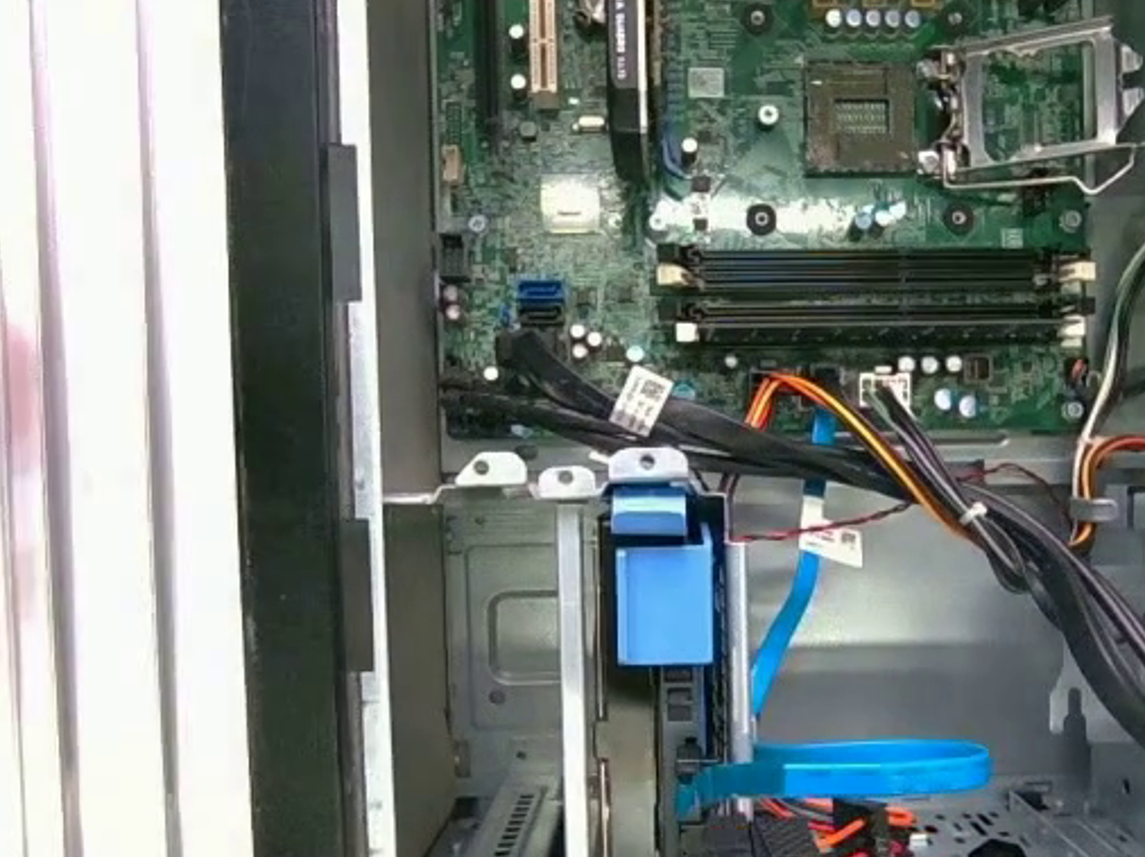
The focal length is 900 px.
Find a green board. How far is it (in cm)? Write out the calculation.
Position in the image: (541, 209)
Opposite edges: (440, 196), (1080, 196)
Apparent size = 1080 - 440 = 640 px
True size ≈ 24.0 cm
Depth = focal length · true size / apparent size = 900 · 24.0 / 640 = 33.8 cm
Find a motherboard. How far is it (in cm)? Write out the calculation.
Position in the image: (691, 193)
Opposite edges: (437, 196), (1085, 196)
Apparent size = 1085 - 437 = 648 px
True size ≈ 24.2 cm
Depth = focal length · true size / apparent size = 900 · 24.2 / 648 = 33.6 cm
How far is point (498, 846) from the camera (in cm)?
28.6
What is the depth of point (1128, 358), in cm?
34.2
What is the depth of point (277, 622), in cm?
17.8
